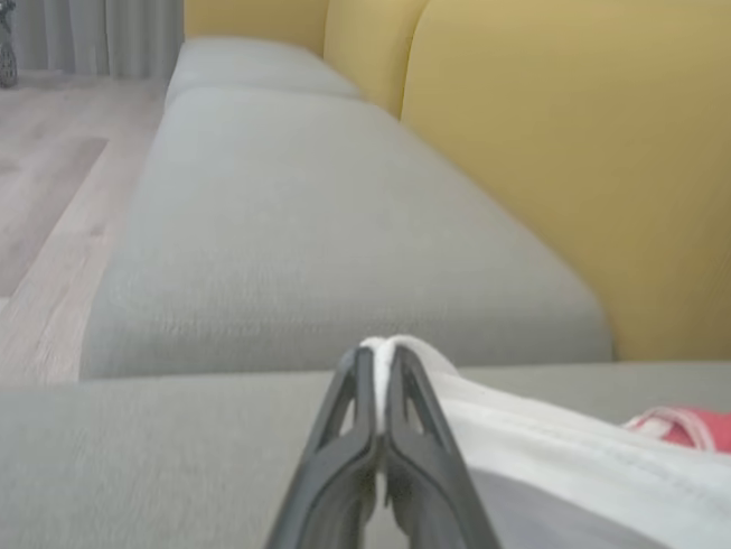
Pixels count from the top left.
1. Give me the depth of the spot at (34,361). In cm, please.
About 92.9 centimeters from the camera.
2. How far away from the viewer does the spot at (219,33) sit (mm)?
That's 2572 millimeters.
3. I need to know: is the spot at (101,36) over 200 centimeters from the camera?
yes
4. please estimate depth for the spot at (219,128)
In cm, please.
Looks like 100.3 centimeters.
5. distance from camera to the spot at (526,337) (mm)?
Roughly 567 millimeters.
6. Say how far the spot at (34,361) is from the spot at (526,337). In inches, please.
32.4 inches
